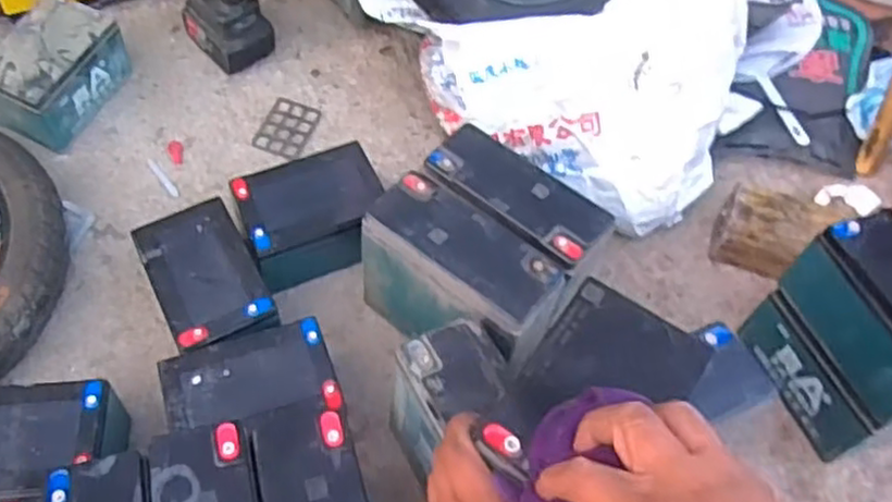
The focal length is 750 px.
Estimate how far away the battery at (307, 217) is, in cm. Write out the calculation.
Opposite edges: (245, 236), (383, 190)
Actual size ≈ 15.8 cm
Apparent size = sqrt((383 - 245)^2 + (236 - 190)^2) = 145 px
Depth = focal length * actual size / apparent size = 750 * 15.8 / 145 = 81.7 cm
